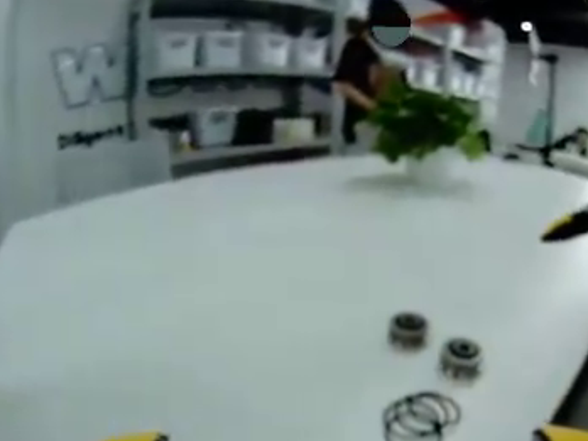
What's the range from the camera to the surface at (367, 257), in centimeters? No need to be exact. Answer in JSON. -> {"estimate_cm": 53}
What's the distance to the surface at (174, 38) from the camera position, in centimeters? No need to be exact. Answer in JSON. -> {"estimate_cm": 191}
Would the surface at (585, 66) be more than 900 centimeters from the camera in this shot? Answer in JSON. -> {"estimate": false}
